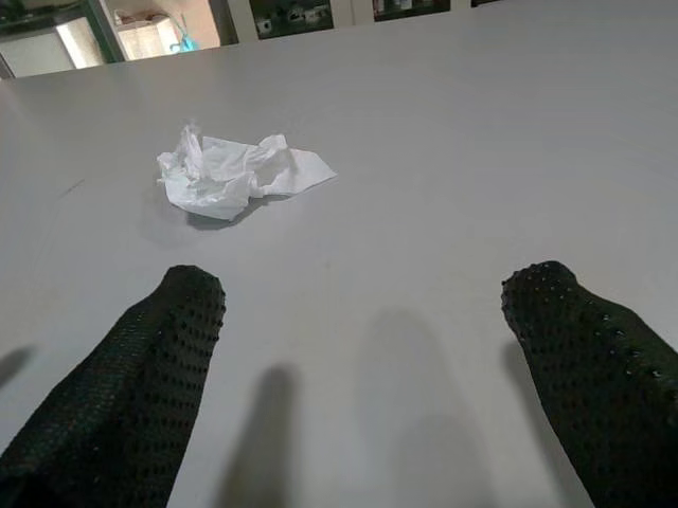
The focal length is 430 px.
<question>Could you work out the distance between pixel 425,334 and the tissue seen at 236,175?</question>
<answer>119 mm.</answer>
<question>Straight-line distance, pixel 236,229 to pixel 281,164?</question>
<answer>38 mm.</answer>
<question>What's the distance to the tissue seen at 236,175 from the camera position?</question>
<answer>202 mm.</answer>
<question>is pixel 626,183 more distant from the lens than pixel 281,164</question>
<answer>No.</answer>
